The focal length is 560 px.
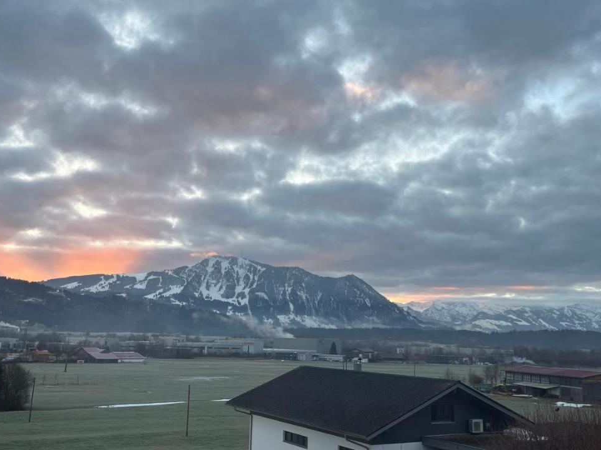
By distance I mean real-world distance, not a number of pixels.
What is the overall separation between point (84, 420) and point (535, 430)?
145 feet

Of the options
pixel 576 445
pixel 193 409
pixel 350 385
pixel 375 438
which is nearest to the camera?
pixel 576 445

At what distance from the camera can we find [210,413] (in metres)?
60.5

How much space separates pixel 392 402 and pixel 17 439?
31.3 metres

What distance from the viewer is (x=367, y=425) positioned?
82.1 feet

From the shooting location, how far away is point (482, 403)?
2784 cm

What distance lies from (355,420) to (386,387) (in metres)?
3.33

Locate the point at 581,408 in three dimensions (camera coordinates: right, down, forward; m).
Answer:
(14.77, 9.68, 30.11)

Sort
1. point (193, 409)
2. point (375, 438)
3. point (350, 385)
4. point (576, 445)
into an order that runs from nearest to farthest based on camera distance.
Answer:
1. point (576, 445)
2. point (375, 438)
3. point (350, 385)
4. point (193, 409)

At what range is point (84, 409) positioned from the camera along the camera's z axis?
6253 cm

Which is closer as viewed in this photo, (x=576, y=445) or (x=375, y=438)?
(x=576, y=445)

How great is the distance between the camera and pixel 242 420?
56309 millimetres

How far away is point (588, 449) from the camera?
19506 mm

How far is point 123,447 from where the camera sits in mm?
39393

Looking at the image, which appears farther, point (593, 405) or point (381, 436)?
point (593, 405)

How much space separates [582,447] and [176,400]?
61.7 metres

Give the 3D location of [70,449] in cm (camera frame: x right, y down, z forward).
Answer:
(-1565, 1533, 3796)

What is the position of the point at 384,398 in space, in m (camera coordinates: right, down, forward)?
(4.04, 8.44, 27.50)

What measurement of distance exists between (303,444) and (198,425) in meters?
25.0

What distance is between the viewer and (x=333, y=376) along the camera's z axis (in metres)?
33.1

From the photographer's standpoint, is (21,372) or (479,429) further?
(21,372)

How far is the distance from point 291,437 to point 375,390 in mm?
5617

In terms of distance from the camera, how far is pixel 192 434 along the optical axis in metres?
46.4
